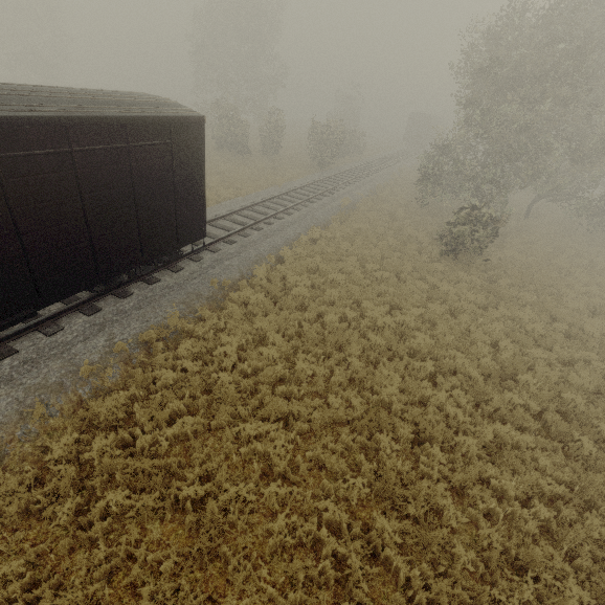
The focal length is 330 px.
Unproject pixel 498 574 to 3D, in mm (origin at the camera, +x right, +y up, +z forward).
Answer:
(3314, -4577, 5612)

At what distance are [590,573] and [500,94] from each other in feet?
71.6

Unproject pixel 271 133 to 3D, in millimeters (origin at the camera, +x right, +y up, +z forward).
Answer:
(-2699, 14938, 29556)

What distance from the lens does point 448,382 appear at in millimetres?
9496

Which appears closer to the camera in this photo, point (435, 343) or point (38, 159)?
point (38, 159)

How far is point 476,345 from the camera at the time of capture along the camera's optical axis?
1139 cm

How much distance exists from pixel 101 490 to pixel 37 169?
5966 mm

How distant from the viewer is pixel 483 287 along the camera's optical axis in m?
14.4

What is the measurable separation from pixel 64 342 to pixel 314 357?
20.8 feet

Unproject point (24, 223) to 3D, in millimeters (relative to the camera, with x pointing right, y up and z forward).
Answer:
(-5228, 1492, 6390)

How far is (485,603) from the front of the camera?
5.34 meters

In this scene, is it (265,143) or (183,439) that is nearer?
(183,439)

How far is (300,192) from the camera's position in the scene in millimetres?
21899

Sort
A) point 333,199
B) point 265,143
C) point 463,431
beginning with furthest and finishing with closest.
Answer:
1. point 265,143
2. point 333,199
3. point 463,431

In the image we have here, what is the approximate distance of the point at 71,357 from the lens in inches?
312

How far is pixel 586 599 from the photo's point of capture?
17.5 ft

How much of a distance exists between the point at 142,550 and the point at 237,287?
7979mm

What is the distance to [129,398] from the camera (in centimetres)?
778

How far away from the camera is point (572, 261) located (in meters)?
19.3

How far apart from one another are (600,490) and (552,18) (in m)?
22.0

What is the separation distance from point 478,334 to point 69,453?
37.6ft

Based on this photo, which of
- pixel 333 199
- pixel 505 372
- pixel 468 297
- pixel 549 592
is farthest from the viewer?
pixel 333 199

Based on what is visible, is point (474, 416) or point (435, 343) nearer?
point (474, 416)
